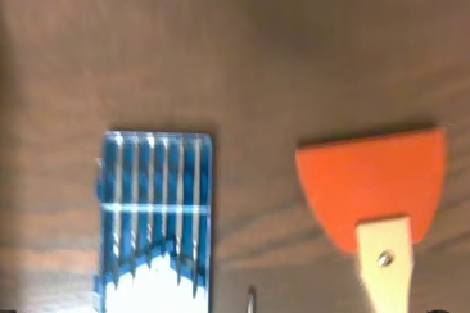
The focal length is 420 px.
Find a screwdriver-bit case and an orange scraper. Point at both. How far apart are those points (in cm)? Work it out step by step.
Screwdriver-bit case: pixel (157, 163), depth ≈ 27.6 cm
Orange scraper: pixel (370, 178), depth ≈ 26.8 cm
Gap across the image ≈ 13.9 cm
Depth gap = 27.6 − 26.8 = 0.8 cm
Total distance = √(gap across the image² + depth gap²) = √(13.9² + 0.8²) = 13.9 cm
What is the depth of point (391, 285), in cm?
26.8
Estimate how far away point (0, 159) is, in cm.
27.4
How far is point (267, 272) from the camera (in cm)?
28.3
